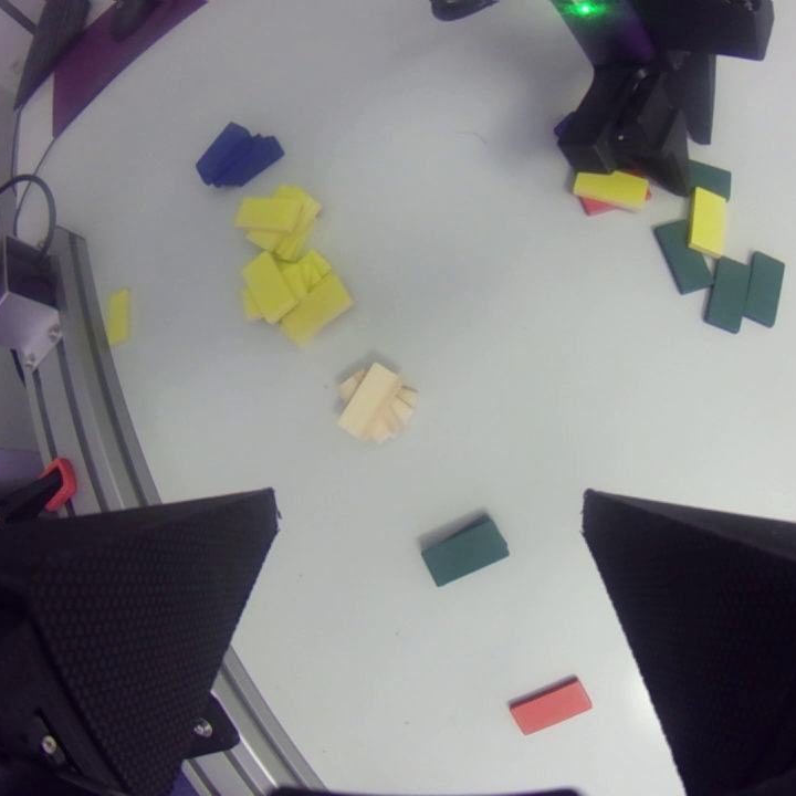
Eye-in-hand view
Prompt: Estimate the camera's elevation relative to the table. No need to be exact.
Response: Around 271 mm

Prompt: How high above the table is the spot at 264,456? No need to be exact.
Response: Around 0 mm

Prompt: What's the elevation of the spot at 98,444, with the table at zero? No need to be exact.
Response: Around 38 mm

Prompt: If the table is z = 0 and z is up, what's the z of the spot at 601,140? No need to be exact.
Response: Around 92 mm

